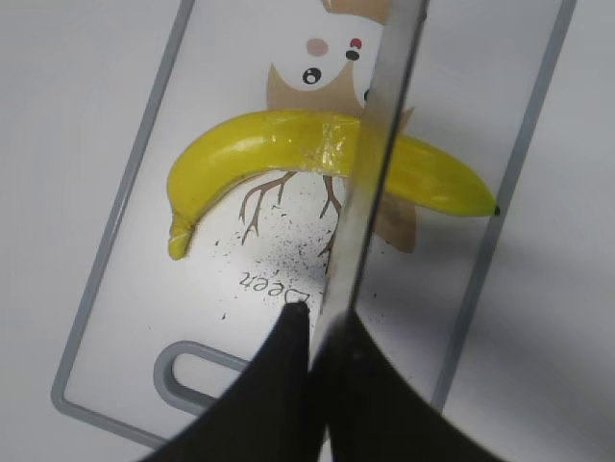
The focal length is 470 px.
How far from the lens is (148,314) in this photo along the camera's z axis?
0.289 metres

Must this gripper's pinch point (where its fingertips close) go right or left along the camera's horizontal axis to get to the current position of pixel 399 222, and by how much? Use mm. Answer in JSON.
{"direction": "right", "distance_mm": 50}

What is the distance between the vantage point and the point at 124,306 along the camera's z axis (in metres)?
0.290

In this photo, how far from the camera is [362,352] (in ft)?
0.303

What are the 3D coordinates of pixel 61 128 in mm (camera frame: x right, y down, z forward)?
(-155, -55, 296)

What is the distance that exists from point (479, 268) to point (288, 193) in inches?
4.76

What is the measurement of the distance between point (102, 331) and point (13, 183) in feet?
0.355

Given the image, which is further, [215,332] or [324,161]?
[215,332]

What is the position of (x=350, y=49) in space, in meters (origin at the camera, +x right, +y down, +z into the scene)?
(0.023, -0.099, 0.281)

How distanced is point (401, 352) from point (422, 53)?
0.581 feet

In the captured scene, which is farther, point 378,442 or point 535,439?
point 535,439

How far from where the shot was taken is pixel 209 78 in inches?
11.28

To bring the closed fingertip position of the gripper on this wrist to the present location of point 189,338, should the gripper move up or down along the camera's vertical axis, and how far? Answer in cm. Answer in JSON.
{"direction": "down", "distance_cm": 4.1}

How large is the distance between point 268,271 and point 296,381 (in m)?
0.200

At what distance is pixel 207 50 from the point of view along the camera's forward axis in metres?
0.286

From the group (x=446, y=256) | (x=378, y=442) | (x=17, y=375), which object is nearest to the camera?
(x=378, y=442)

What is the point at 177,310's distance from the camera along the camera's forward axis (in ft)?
0.946

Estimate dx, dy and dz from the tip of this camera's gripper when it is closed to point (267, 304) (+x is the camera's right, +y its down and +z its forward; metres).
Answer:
(-0.028, 0.020, 0.165)

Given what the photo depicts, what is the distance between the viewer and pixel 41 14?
29.6 cm

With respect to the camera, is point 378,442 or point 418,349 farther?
point 418,349

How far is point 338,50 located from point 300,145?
0.070 metres

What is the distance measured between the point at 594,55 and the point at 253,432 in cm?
29.9

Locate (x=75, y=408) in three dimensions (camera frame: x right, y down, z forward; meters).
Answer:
(-0.145, 0.118, 0.293)

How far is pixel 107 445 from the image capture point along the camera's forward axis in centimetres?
29.6

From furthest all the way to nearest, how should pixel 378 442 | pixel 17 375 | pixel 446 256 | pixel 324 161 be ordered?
pixel 17 375, pixel 446 256, pixel 324 161, pixel 378 442

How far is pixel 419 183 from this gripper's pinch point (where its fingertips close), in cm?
15.0

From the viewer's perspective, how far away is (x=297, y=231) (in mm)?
283
